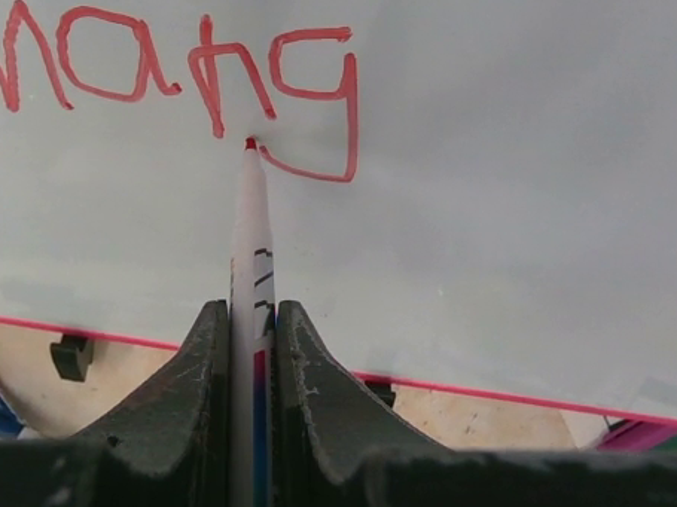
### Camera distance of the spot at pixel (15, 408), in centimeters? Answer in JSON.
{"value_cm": 33.6}

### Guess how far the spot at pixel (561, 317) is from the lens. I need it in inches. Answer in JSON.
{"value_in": 9.8}

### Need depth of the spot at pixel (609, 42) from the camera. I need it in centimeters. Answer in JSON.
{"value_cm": 14.5}

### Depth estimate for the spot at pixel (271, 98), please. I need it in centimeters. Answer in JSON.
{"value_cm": 16.7}

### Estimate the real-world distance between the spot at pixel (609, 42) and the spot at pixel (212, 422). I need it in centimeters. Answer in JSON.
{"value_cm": 12.0}

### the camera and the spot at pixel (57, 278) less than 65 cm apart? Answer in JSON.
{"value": true}

